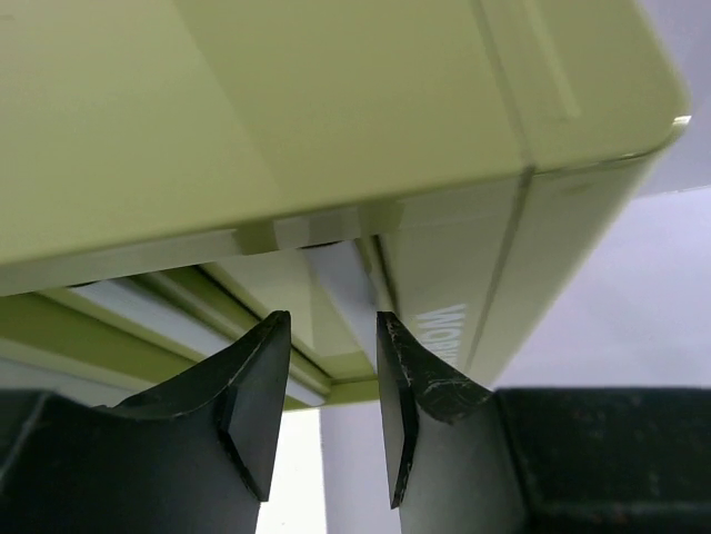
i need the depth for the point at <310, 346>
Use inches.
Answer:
Looks like 9.4 inches.
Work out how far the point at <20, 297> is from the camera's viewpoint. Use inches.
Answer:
Roughly 5.6 inches from the viewpoint.
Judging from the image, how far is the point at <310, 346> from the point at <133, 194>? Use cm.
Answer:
Estimated: 15.9 centimetres.
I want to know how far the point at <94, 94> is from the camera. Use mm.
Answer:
That's 109 millimetres.
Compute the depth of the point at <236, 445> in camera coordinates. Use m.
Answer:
The depth is 0.081 metres.
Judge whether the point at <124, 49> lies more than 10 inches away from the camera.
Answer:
nope
